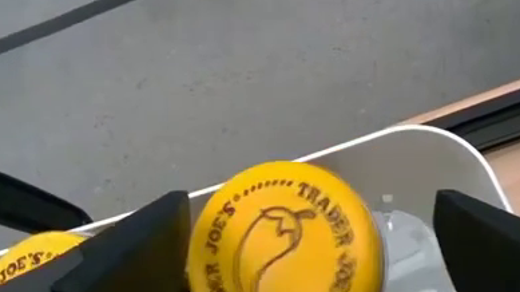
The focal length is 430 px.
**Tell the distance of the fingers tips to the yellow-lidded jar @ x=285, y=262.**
14 millimetres

